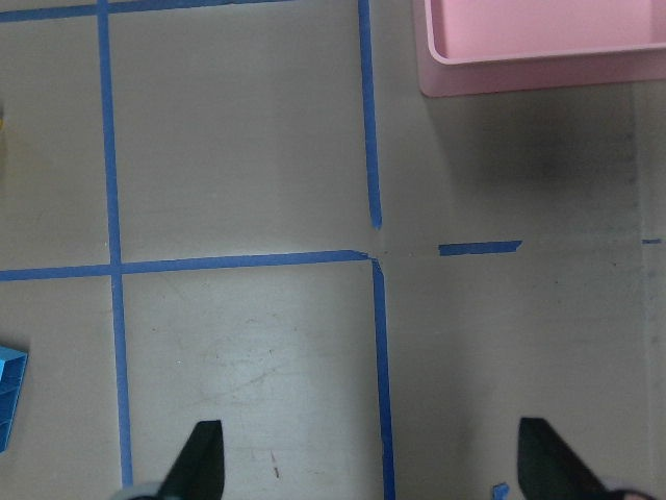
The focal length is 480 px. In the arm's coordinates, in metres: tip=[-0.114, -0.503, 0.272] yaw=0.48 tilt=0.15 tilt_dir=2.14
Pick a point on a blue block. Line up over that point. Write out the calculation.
Blue block: pixel (13, 359)
Going straight down, the gripper lands at: (356, 325)
Offset right in the image ≈ -0.313 m
Offset up in the image ≈ -0.023 m
Image right, in the arm's axes = (cos(yaw), sin(yaw)) = (cos(0.48), sin(0.48)) = (0.887, 0.462)
Image up, in the arm's axes = (-sin(yaw), cos(yaw)) = (-0.462, 0.887)
Move = offset right · image right + offset up · image up = -0.313 · (0.887, 0.462) + (-0.023) · (-0.462, 0.887) = (-0.267, -0.165) m
New position = tip + move = (-0.114, -0.503) + (-0.267, -0.165) = (-0.381, -0.668) m
Length of the move = √((-0.267)² + (-0.165)²) = 0.314 m
Lined up before moving (within 0.02 m)? 0.314 ≥ 0.02, so no
